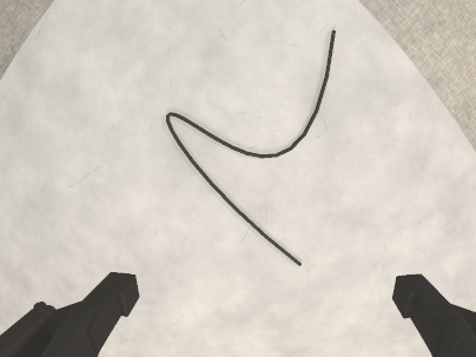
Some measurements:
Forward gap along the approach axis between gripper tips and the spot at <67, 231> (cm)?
Approx. 25.6 cm

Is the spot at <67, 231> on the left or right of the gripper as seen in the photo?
Left

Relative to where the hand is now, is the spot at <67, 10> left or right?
Left

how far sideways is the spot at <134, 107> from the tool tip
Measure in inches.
5.9 in left

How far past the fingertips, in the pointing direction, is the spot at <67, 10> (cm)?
Approx. 25.9 cm

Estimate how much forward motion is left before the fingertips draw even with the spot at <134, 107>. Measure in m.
Approx. 0.260 m

